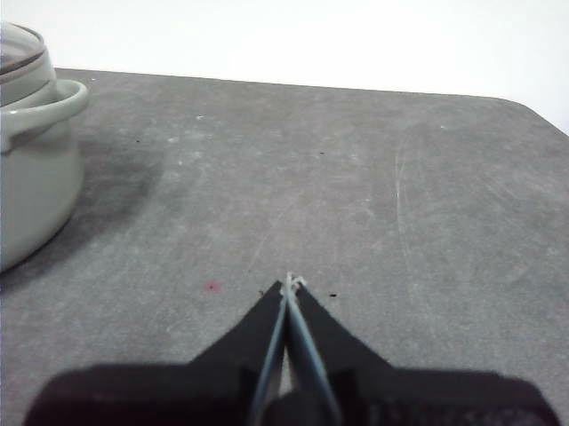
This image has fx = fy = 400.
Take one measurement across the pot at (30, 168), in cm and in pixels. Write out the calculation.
True span: about 14.8 cm
Edges: (44, 43), (44, 244)
Apparent span = 244 - 43 = 201 px
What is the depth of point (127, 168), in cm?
43.0
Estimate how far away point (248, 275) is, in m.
0.31
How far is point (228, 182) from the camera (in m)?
0.42
